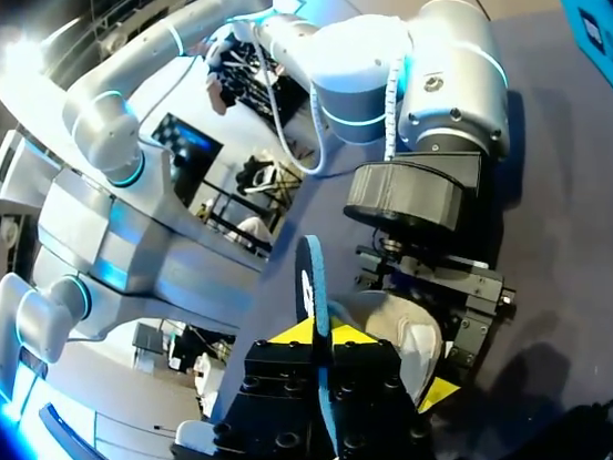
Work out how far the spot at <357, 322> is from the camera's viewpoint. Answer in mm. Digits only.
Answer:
107
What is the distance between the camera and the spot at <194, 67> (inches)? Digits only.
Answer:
91.5
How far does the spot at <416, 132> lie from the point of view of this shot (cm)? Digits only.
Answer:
15.2
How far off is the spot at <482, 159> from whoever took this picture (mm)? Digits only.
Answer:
107
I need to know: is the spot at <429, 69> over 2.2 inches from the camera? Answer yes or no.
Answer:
yes
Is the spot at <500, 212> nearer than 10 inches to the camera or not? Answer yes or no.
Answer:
yes
